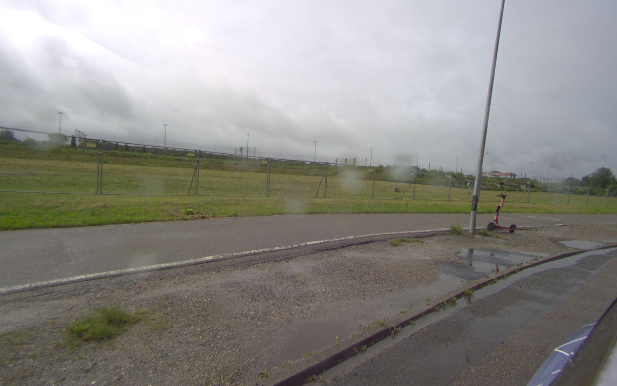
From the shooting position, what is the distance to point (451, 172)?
897 inches

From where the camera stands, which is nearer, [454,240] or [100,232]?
[100,232]

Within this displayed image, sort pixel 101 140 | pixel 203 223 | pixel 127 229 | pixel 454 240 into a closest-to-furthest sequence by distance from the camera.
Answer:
pixel 127 229 < pixel 203 223 < pixel 454 240 < pixel 101 140

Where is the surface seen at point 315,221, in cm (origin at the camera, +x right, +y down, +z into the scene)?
(17, 74, 867)

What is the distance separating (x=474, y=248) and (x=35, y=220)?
9183 millimetres

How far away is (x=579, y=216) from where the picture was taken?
58.1 feet

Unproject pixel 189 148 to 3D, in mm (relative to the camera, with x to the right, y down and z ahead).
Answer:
(-4891, -1751, 13295)

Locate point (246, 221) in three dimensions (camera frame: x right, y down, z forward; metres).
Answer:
(-1.48, 0.67, 7.76)

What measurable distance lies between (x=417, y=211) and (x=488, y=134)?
4.37 m

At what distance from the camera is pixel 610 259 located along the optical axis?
7376 millimetres

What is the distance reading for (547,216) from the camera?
1529cm

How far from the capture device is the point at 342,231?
307 inches

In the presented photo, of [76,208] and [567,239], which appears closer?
[76,208]

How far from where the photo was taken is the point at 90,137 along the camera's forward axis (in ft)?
35.9

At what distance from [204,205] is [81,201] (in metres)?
3.09

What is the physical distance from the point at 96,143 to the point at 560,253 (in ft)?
45.6

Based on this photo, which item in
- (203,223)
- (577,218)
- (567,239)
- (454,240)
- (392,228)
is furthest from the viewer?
(577,218)

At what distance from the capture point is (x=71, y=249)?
466 cm

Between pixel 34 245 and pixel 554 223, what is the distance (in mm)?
16394

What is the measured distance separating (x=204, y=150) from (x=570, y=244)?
13.0m

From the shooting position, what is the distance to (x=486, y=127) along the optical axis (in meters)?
9.84

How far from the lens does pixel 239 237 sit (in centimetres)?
627

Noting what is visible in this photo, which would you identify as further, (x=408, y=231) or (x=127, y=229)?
(x=408, y=231)
